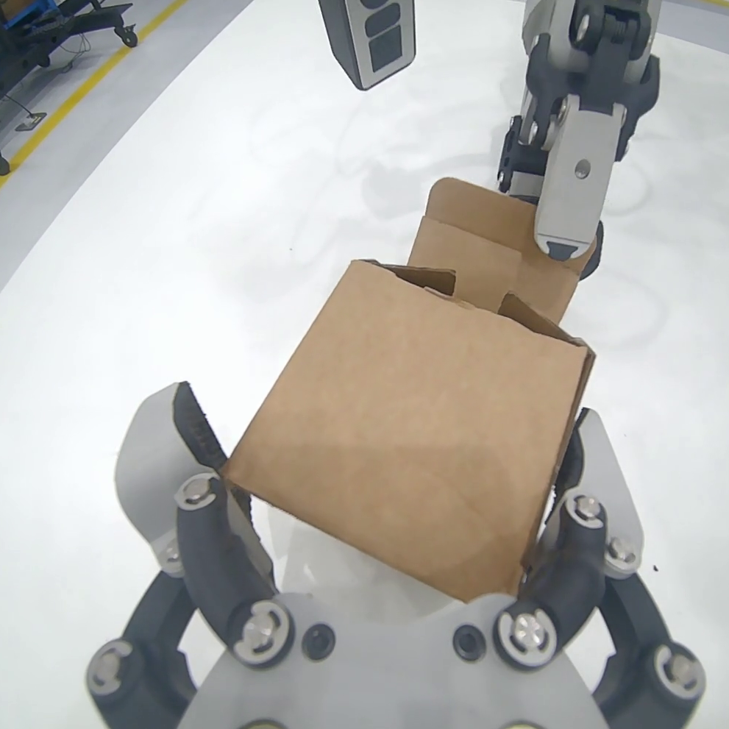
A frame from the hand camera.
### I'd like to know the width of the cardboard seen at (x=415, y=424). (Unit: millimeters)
81 millimeters

